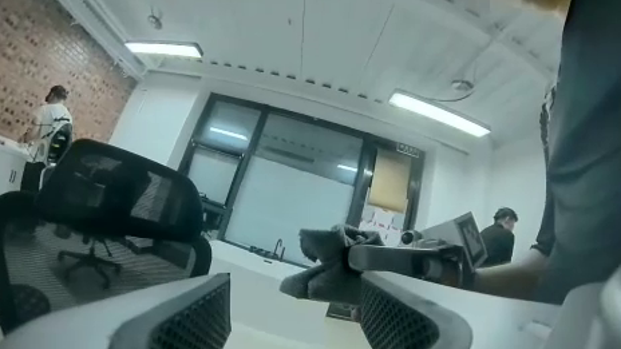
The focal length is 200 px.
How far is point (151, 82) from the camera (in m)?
2.921
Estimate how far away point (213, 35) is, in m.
2.198
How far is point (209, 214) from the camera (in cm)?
285.3
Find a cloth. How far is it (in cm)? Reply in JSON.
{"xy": [331, 282], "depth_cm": 16.3}
